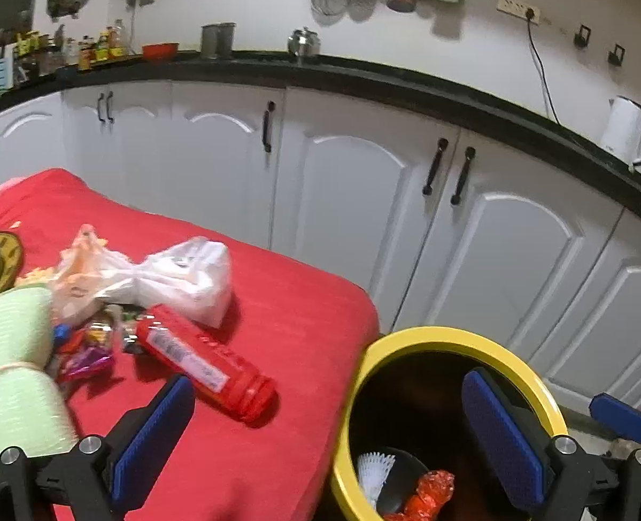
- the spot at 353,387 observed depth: 28.7 centimeters
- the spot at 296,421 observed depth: 19.8 centimeters
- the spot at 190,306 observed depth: 20.7 centimeters
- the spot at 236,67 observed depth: 68.9 centimeters
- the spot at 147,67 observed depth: 79.2 centimeters
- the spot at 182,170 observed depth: 93.9 centimeters
